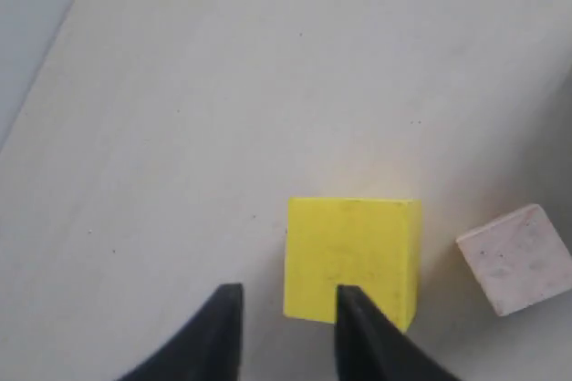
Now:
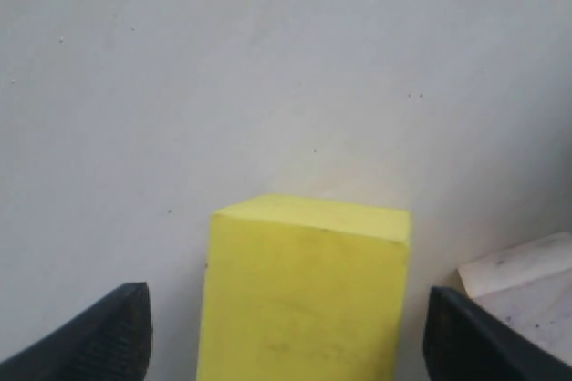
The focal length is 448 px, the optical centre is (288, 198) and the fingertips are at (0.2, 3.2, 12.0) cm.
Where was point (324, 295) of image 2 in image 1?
[359, 241]
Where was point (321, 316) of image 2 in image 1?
[359, 254]
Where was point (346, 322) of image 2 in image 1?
[374, 256]
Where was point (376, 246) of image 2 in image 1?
[387, 206]
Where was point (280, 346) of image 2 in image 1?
[335, 277]
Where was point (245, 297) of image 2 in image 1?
[311, 247]
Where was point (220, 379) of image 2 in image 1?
[299, 303]
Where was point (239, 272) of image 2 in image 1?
[306, 231]
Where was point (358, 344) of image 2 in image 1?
[382, 269]
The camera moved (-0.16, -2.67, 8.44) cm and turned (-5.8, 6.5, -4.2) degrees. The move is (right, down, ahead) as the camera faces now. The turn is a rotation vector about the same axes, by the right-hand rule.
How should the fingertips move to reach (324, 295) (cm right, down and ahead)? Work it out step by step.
In image 1: (359, 241)
Lens distortion: small
With the camera's turn undone = (359, 241) rotated by (5.8, -6.5, 4.2) degrees = (306, 198)
Parallax in y = 198 - 295 = -97 px
Pixels from centre = 198 - 198 = 0 px
Depth = (focal length × move down - pixels from centre × move ahead) / parallax = (448 × (-2.67) - 0 × 8.44) / (-97) = (-1196.16 - 0) / (-97) = -1196.16 / (-97) = 12.3 cm
Right of the camera = (x - centre x) × depth / focal length = (324 - 288) × 12.3 / 448 = 1.0 cm
Down from the camera = (y - centre y) × depth / focal length = (295 - 198) × 12.3 / 448 = 2.7 cm
Offset = (right, down, depth) - fingertips = (1.0, 2.7, 12.3) - (0.2, 3.2, 12.0) = (0.8, -0.5, 0.3) cm
Would closing now pinch that exact spot? maybe
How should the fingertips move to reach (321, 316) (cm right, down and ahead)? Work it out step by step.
In image 1: (359, 254)
Lens distortion: small
With the camera's turn undone = (359, 254) rotated by (5.8, -6.5, 4.2) degrees = (305, 211)
Parallax in y = 211 - 316 = -105 px
Pixels from centre = 211 - 198 = 13 px
Depth = (focal length × move down - pixels from centre × move ahead) / parallax = (448 × (-2.67) - 13 × 8.44) / (-105) = (-1196.16 - 109.72) / (-105) = -1305.88 / (-105) = 12.4 cm
Right of the camera = (x - centre x) × depth / focal length = (321 - 288) × 12.4 / 448 = 0.9 cm
Down from the camera = (y - centre y) × depth / focal length = (316 - 198) × 12.4 / 448 = 3.3 cm
Offset = (right, down, depth) - fingertips = (0.9, 3.3, 12.4) - (0.2, 3.2, 12.0) = (0.7, 0.1, 0.4) cm
Would closing now pinch that exact spot? yes
